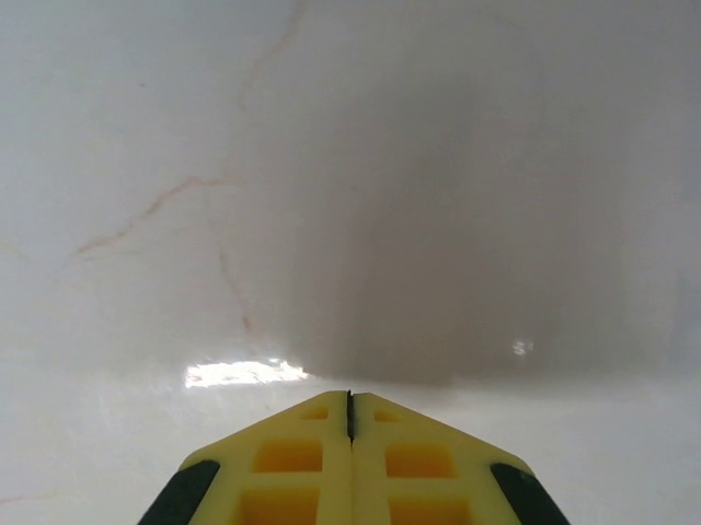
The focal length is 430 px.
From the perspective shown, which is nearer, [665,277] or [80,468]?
[665,277]

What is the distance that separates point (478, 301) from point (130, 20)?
0.094 meters

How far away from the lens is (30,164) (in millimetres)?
98

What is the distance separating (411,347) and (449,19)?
0.225 ft

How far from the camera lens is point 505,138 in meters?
0.085

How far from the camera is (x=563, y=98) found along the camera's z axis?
3.23 inches

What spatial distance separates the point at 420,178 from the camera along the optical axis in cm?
8.9

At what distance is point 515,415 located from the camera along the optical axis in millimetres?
102

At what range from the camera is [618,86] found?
0.264 ft

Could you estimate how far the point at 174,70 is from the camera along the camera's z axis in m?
0.089

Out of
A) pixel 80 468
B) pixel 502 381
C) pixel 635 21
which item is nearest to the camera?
pixel 635 21

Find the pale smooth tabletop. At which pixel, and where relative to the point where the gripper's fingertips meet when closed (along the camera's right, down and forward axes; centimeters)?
[220,131], offset (-2.8, -6.1, -0.3)

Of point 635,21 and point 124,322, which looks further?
point 124,322

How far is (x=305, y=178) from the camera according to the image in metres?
0.092

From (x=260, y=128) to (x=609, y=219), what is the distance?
7.4 centimetres

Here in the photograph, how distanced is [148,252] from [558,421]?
0.344 feet

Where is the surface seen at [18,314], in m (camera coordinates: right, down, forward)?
(-0.085, 0.013, 0.110)

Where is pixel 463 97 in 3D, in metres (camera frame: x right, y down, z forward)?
(0.023, -0.032, 0.084)
